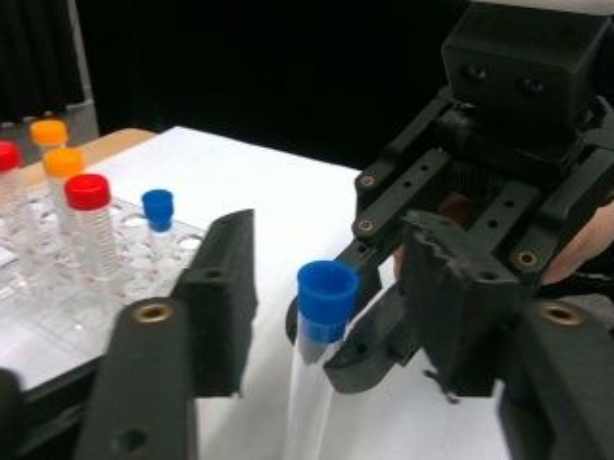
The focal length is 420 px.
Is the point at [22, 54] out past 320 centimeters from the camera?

No

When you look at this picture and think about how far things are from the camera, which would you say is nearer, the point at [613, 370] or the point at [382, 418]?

The point at [613, 370]

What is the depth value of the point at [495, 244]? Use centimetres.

Roughly 13 centimeters

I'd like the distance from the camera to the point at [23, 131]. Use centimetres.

Roughly 204 centimeters

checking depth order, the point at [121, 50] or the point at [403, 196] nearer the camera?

The point at [403, 196]

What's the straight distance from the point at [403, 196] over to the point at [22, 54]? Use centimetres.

Roughly 247 centimeters

